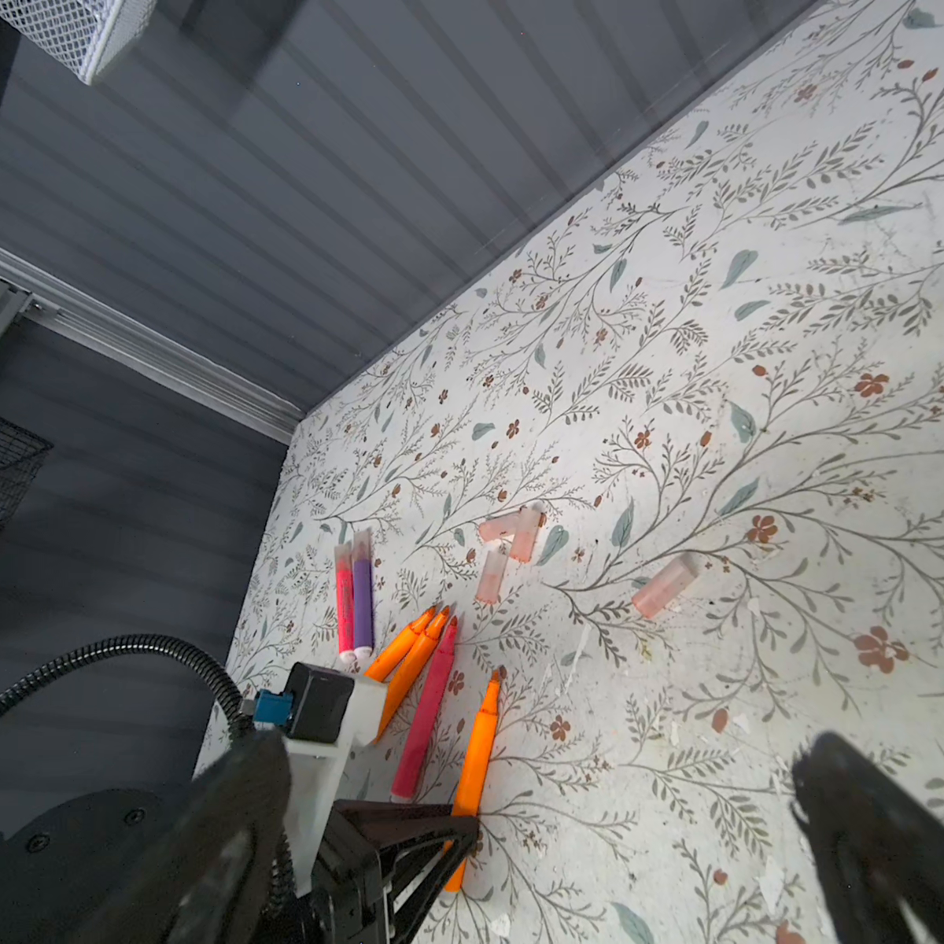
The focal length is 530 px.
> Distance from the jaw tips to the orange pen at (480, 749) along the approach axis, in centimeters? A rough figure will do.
17 centimeters.
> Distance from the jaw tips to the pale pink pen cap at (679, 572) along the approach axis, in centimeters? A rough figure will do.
18 centimeters.
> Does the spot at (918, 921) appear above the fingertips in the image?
No.
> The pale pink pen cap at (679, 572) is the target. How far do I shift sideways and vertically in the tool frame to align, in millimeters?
79 millimeters right, 99 millimeters down.
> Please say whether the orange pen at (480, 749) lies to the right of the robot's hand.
No.
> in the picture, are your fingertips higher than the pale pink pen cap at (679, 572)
No.
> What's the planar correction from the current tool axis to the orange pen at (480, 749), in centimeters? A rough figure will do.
4 centimeters left, 22 centimeters down.
